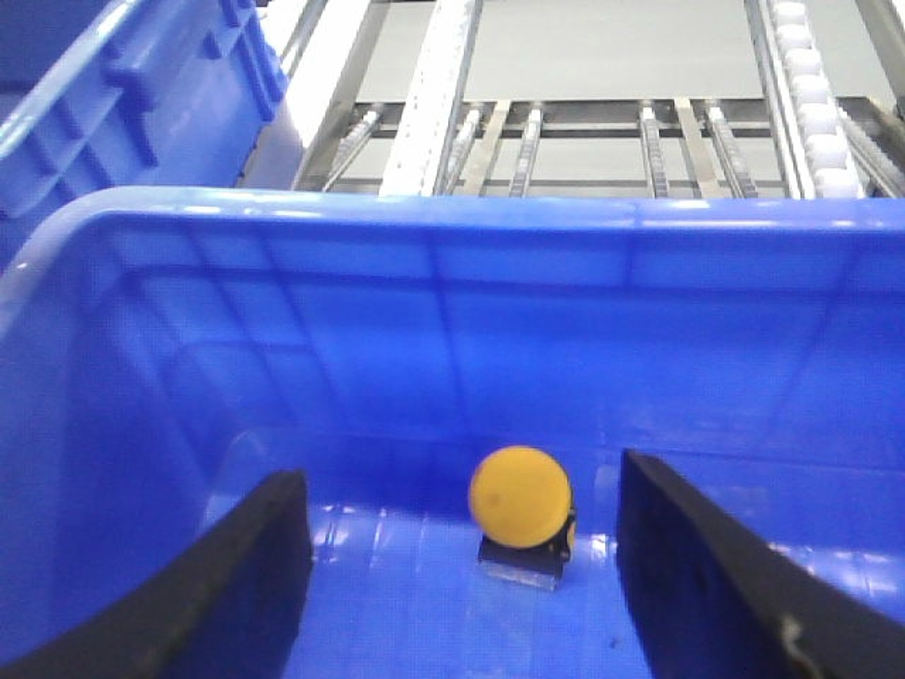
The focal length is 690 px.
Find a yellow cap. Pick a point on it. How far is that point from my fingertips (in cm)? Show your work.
Where the fingertips would meet: at (465, 514), depth: about 11.7 cm
Yellow cap: at (519, 494), depth: about 26.3 cm
Forward = object depth - fingertip depth = 26.3 - 11.7 = 14.6 cm
Right of the fingertips: about 2.4 cm
Down from the fingertips: about 3.3 cm
Total distance = sqrt(forward^2 + right^2 + down^2) = sqrt(14.6^2 + 2.4^2 + 3.3^2) = 15.2 cm
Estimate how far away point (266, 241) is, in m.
0.260
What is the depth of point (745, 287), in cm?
24.4
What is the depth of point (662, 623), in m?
0.096
